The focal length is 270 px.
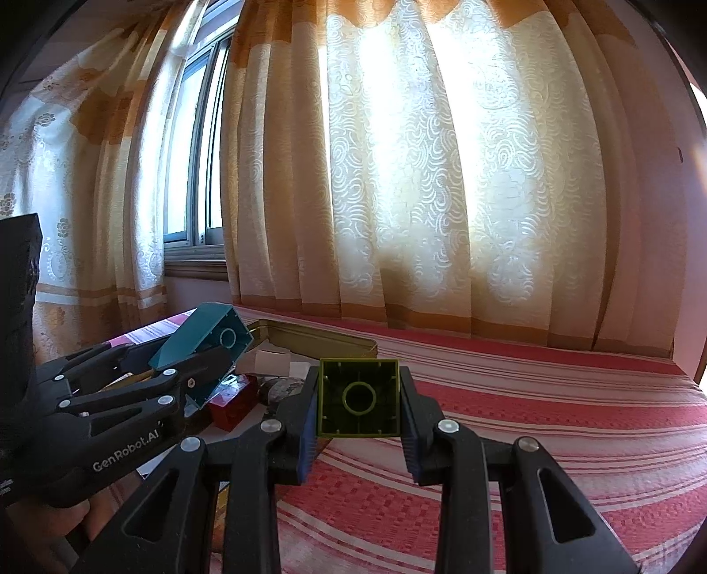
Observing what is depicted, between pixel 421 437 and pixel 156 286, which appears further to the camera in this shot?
pixel 156 286

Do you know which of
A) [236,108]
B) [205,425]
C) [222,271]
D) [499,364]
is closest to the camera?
[205,425]

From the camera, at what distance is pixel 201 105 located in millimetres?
711

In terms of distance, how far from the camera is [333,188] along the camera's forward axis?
46.5 cm

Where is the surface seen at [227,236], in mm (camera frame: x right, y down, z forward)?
(-334, -174, 625)

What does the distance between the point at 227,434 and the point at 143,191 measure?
937 millimetres

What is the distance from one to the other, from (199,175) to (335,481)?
1039 mm

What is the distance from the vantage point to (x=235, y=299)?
675 millimetres

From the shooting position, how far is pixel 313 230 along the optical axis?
0.51 meters

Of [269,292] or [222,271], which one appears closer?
[269,292]

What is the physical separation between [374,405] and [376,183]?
1.569 ft

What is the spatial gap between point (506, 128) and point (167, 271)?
3.679 feet

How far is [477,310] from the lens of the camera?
0.46m

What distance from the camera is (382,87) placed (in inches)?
15.88

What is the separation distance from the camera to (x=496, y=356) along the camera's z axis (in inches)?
15.39

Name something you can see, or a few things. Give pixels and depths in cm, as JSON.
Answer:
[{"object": "red block", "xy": [233, 404], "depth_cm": 23.0}, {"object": "red striped cloth", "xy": [552, 440], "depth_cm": 19.7}, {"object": "green square brick", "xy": [359, 398], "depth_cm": 10.1}]

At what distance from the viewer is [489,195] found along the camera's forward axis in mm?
391

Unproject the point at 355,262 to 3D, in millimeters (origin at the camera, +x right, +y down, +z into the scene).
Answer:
(-4, -76, 498)
